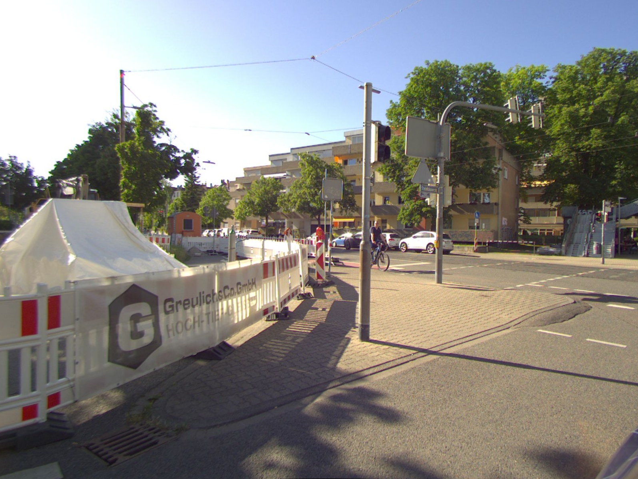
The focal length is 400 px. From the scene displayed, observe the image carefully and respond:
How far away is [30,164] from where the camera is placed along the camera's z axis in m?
38.3

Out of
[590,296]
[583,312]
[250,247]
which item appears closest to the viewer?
[583,312]

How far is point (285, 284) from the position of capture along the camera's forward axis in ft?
25.0

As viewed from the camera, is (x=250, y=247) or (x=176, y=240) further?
(x=176, y=240)

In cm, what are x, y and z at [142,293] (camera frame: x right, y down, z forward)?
(-171, 51, 391)

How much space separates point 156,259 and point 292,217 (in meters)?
57.6

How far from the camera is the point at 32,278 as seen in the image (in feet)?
34.5

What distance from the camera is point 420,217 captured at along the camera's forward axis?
37.1 m

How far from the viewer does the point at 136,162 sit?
18.6 metres

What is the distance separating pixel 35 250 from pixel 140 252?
256 cm

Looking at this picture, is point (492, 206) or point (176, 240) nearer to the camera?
point (176, 240)

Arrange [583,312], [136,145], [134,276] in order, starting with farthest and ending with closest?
[136,145], [134,276], [583,312]

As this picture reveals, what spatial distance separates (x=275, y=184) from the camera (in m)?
63.4

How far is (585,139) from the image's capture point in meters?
40.8

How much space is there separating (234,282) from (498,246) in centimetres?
3664

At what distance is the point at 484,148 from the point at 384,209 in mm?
14155

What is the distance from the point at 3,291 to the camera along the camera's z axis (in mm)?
10465

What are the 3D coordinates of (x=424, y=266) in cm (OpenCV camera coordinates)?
(442, 109, 1650)

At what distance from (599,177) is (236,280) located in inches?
1892

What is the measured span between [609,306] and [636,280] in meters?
5.99

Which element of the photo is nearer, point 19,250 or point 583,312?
point 583,312

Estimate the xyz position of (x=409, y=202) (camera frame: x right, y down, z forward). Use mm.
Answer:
(9636, -3738, 41738)

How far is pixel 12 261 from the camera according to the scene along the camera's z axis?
1041cm
